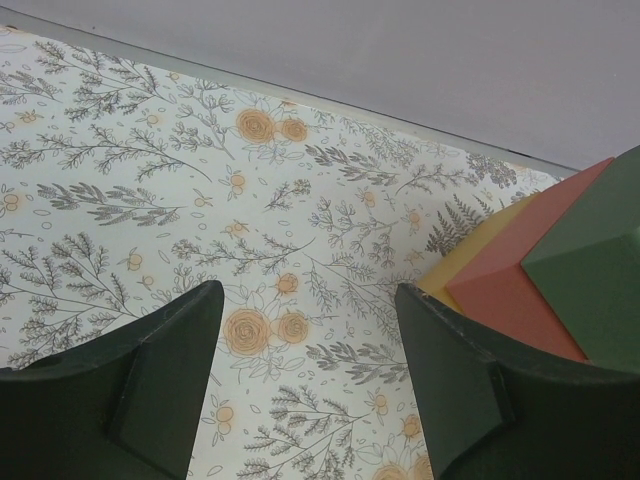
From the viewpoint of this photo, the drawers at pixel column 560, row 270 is 22.8 centimeters away.
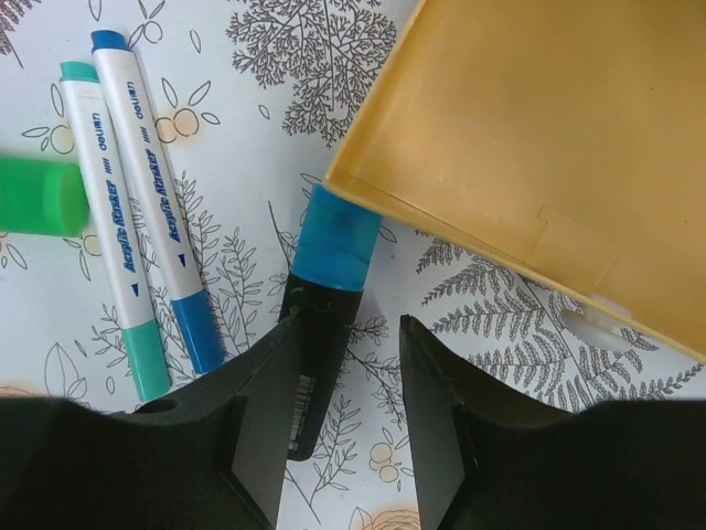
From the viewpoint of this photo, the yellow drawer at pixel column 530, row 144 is 15.4 centimeters away.
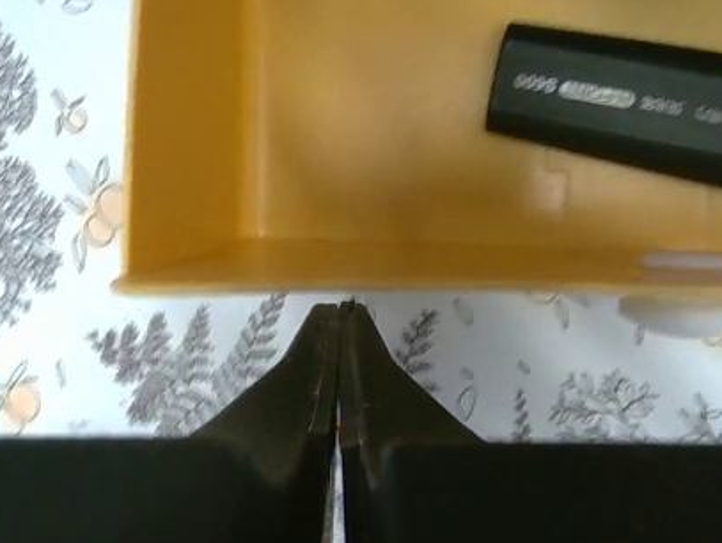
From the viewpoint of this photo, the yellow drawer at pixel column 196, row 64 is 14.4 centimeters away.
